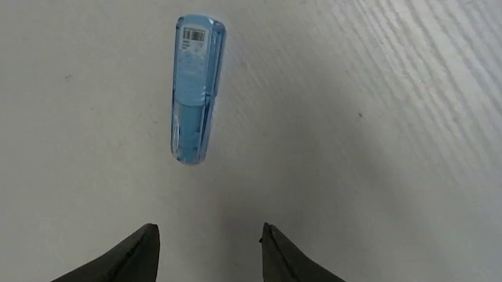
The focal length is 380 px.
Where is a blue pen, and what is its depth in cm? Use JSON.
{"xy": [200, 34], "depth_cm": 20.6}
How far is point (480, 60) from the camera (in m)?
0.182
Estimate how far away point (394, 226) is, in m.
0.218
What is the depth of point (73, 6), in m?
0.239
